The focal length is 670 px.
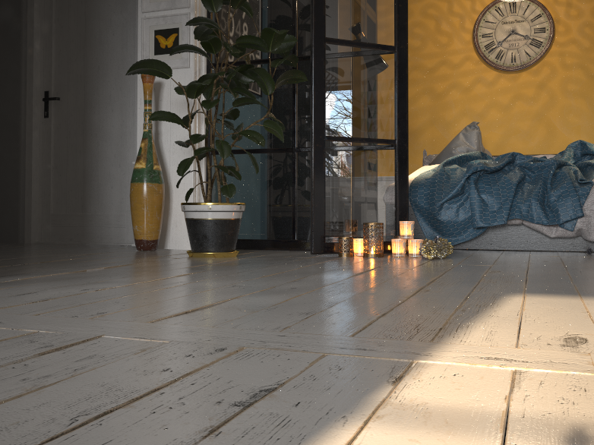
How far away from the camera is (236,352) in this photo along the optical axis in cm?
121

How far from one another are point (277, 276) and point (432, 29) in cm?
468

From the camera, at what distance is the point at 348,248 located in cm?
382

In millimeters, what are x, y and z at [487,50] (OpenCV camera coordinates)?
(1808, -1636, 6340)

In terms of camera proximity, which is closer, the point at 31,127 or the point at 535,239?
the point at 535,239

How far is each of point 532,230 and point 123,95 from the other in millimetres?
3010

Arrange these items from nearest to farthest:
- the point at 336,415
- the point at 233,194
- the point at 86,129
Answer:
1. the point at 336,415
2. the point at 233,194
3. the point at 86,129

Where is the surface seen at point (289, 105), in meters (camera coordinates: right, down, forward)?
(-0.05, -0.74, 4.24)

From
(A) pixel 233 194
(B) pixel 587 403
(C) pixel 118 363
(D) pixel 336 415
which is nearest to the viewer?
(D) pixel 336 415

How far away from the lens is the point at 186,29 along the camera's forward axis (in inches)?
169

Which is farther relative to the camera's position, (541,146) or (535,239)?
(541,146)

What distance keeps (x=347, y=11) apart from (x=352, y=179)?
962 millimetres

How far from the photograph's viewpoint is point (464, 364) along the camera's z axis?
1.13 meters

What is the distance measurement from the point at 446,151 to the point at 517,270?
2.90 meters

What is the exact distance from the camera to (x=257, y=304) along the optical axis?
6.11 feet

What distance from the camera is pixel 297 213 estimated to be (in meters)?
4.24

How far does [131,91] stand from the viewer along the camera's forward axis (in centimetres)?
487

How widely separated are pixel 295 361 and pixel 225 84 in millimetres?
2653

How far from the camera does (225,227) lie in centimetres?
361

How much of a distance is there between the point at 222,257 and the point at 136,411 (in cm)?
276

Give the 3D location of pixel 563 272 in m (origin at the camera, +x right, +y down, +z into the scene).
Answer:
(1.09, 0.21, 2.77)

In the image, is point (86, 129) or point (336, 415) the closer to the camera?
point (336, 415)

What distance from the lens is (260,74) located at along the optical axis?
380cm
